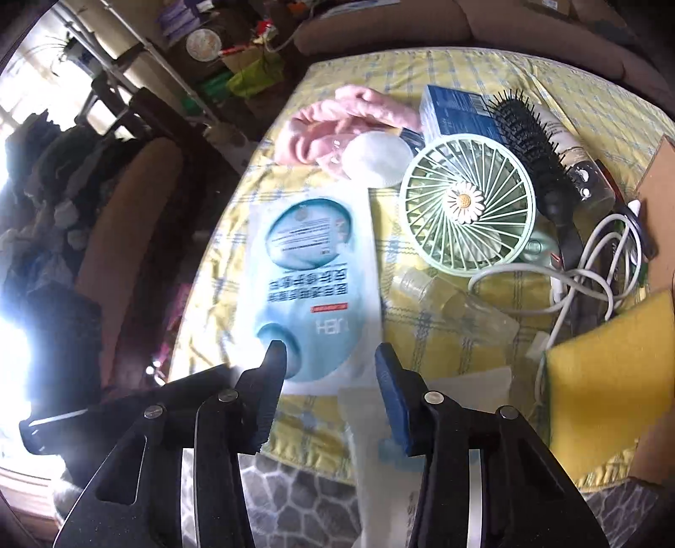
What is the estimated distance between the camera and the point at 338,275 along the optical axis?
0.592ft

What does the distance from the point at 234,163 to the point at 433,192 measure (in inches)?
37.32

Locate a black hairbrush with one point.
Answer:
(536, 156)

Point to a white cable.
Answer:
[591,278]

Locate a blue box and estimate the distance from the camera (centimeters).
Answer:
(456, 110), 15.2 centimeters

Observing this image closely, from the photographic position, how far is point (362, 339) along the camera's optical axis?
158mm

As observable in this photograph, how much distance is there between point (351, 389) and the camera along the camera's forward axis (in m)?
0.15

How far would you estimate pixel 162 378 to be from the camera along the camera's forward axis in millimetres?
619

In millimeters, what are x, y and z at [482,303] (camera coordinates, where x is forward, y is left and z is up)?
(135, -90, -14)

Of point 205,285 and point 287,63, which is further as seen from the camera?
point 287,63

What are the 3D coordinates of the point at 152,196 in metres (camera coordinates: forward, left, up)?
(0.531, 0.461, 0.215)

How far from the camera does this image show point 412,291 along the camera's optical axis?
14.2 centimetres

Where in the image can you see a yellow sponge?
(608, 380)

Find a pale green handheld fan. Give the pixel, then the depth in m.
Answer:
(466, 207), 0.123 m

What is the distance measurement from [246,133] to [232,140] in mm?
183

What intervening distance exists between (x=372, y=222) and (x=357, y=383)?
0.11 meters

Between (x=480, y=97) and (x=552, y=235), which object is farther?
(x=480, y=97)

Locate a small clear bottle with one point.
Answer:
(447, 304)

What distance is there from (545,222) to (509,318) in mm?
66

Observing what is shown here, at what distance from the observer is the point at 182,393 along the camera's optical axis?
0.321ft

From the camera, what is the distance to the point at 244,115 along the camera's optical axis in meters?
1.06

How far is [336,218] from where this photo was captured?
200 mm

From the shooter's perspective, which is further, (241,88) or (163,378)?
(241,88)
